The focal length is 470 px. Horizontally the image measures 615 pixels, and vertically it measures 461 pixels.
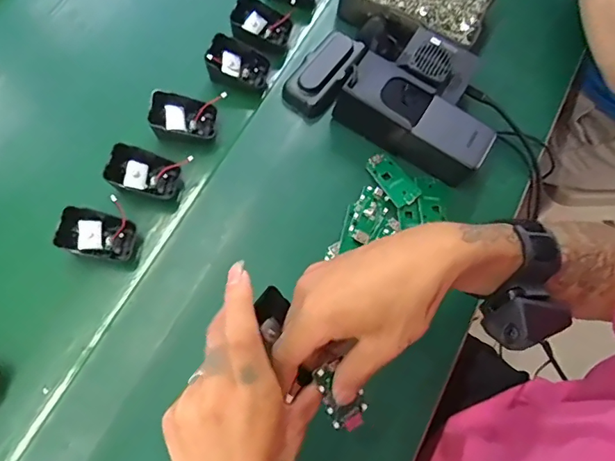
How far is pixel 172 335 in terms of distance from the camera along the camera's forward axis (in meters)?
0.428

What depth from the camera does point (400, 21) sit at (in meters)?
0.541

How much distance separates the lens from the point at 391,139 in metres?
0.503

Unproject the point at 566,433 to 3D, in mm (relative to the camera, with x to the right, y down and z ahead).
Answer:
(175, 138, 331)

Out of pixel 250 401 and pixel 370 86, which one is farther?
pixel 370 86

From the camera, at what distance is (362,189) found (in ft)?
1.634

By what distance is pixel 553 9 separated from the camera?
615 millimetres

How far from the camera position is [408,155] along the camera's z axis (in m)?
0.511

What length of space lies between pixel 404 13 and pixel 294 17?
141 mm

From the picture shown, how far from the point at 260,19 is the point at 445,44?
21.0cm

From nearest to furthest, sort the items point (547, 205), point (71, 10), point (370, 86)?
point (370, 86) → point (71, 10) → point (547, 205)

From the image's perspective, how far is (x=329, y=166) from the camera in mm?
506

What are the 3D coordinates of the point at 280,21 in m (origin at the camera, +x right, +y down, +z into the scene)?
(-0.031, -0.239, 0.539)

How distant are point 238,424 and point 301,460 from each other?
0.593 feet

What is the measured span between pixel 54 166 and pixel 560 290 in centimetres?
54.7

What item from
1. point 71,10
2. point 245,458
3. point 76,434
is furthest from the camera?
point 71,10

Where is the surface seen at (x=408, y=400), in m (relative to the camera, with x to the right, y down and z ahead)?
(0.095, 0.162, 0.457)

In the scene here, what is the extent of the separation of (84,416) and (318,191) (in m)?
0.302

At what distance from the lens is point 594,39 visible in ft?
1.729

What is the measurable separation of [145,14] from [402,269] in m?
0.494

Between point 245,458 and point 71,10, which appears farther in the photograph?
point 71,10

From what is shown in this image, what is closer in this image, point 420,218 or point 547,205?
point 420,218

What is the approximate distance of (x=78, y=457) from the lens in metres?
0.390
